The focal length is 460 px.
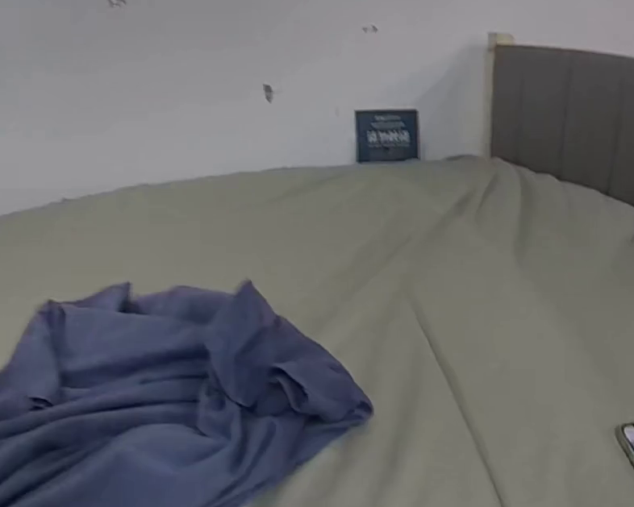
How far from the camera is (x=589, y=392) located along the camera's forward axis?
0.366 meters

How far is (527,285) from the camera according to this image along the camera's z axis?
0.523 m

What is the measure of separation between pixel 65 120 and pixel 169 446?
1054 mm

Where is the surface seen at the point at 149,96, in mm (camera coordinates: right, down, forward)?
(-401, -408, 1066)

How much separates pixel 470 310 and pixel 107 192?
34.44 inches

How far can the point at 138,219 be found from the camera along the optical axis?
797 millimetres

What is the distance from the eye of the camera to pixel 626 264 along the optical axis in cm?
55.3

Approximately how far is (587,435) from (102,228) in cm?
78.4

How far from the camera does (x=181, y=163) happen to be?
1148 mm

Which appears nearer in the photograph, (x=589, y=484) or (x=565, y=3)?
(x=589, y=484)

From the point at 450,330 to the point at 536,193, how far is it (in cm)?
48.3

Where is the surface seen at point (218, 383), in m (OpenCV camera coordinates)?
(-0.074, 0.097, 0.327)

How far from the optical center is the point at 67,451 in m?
0.267

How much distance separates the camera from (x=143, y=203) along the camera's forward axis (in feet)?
2.923

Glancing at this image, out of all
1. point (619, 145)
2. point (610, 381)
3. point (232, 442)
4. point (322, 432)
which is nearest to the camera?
point (232, 442)

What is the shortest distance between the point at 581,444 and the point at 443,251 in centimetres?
33.4

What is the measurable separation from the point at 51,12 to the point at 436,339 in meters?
1.135

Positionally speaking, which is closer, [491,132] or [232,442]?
[232,442]

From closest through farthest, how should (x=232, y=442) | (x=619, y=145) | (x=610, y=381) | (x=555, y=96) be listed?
(x=232, y=442) → (x=610, y=381) → (x=619, y=145) → (x=555, y=96)

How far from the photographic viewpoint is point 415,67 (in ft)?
3.861

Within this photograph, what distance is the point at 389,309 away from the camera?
0.486m

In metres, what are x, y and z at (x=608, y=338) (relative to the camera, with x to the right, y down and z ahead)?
(0.319, 0.076, 0.433)

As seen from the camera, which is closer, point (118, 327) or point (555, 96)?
point (118, 327)
